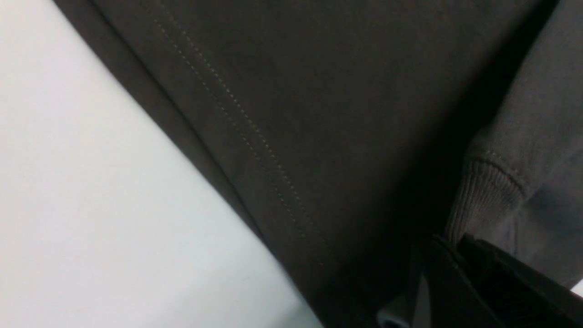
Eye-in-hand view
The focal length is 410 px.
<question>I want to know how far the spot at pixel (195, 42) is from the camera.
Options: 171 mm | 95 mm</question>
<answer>171 mm</answer>
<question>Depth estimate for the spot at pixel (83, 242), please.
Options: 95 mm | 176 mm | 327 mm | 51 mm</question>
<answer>176 mm</answer>
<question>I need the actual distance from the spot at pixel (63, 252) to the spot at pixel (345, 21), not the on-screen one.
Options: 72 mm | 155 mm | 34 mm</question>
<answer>155 mm</answer>
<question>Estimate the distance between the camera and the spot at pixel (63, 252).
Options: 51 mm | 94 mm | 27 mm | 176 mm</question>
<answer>176 mm</answer>
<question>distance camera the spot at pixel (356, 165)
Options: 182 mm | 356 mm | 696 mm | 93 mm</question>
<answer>182 mm</answer>
